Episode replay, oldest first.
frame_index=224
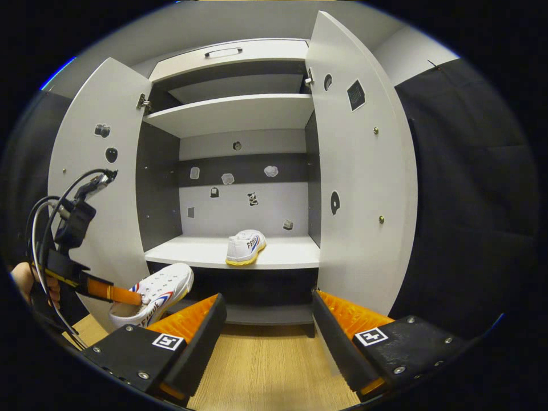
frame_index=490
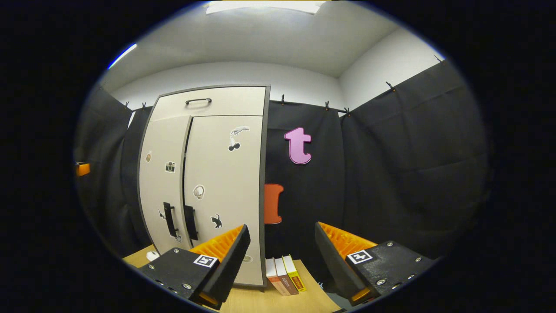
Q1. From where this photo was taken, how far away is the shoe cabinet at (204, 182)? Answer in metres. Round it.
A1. Roughly 0.38 m from the viewpoint.

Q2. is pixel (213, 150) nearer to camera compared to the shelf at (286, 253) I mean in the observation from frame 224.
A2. No

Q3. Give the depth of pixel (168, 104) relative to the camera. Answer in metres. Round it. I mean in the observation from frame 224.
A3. Looks like 0.48 m.

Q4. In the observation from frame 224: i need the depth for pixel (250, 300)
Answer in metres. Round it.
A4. Approximately 0.50 m.

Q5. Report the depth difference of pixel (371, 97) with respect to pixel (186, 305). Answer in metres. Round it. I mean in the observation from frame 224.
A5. Depth difference is -0.31 m.

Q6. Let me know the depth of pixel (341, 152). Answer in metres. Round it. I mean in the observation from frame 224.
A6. Estimated at 0.25 m.

